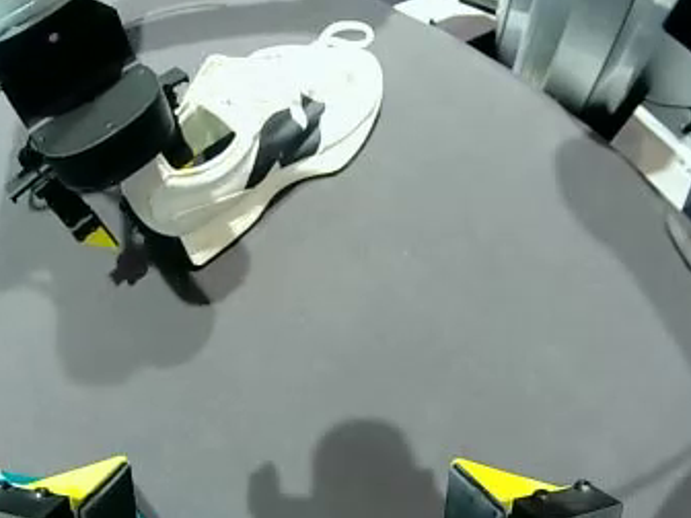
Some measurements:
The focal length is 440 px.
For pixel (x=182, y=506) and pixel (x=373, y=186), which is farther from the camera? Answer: pixel (x=373, y=186)
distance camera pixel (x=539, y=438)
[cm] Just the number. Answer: 29.1
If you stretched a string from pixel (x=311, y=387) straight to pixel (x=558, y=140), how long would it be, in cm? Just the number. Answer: 38.5
